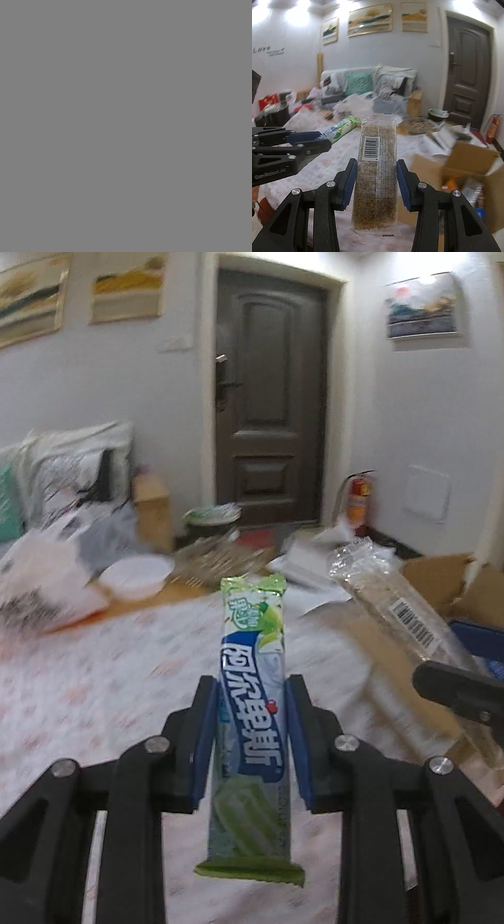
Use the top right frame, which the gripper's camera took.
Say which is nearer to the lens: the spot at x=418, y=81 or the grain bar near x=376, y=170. grain bar near x=376, y=170
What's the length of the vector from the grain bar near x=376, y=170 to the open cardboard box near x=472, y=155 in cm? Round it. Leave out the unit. 21
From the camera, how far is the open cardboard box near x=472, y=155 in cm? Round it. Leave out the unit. 18
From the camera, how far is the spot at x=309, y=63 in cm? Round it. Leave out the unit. 184
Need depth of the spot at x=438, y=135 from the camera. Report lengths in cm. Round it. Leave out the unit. 47
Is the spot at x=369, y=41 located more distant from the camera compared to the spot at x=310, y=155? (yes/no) Yes.
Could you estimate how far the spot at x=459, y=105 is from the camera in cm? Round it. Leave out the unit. 171
